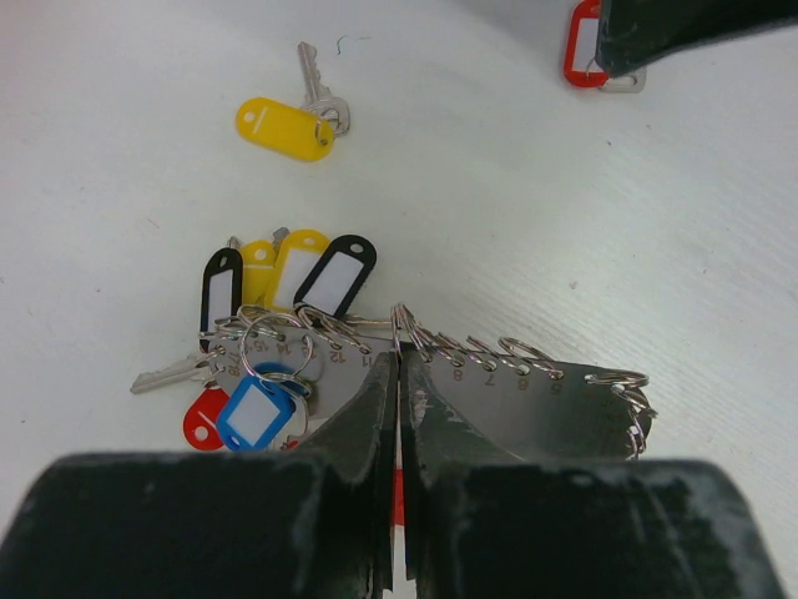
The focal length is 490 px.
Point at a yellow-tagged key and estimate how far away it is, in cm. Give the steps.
Pixel: (276, 125)
Edges: (238, 111), (332, 146)
Size in pixels = sqrt((332 - 238)**2 + (146 - 111)**2) = 100 px
Actual size ~ 4.9 cm
Depth = focal length * actual size / size in pixels = 490 * 4.9 / 100 = 24.0 cm
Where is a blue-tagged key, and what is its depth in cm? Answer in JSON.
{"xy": [258, 408], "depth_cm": 17.0}
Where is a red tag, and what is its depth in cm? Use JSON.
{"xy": [201, 433], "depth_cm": 20.1}
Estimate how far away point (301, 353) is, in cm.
16.8
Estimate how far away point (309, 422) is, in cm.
17.0
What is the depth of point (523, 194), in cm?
22.0
